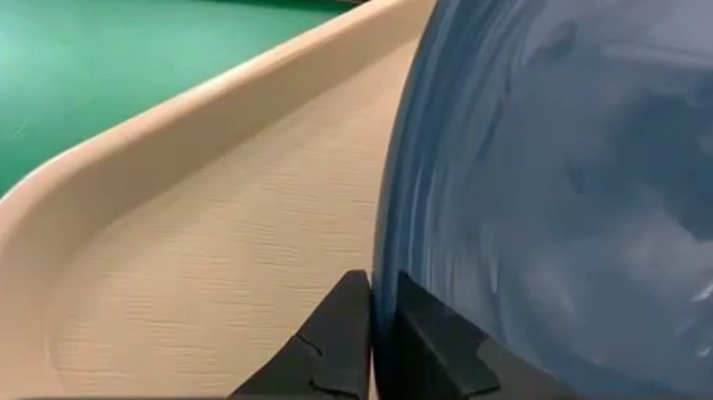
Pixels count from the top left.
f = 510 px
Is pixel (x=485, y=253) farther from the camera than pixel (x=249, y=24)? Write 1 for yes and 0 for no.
0

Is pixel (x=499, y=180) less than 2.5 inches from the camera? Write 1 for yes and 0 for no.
0

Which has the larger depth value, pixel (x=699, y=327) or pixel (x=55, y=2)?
pixel (x=55, y=2)

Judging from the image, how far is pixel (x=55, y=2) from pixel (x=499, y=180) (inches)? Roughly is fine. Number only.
11

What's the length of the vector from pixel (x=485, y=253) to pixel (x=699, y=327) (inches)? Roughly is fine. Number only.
3

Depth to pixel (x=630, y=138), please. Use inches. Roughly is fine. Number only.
5

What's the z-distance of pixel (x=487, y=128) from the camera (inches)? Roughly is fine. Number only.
5

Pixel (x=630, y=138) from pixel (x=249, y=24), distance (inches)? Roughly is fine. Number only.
10

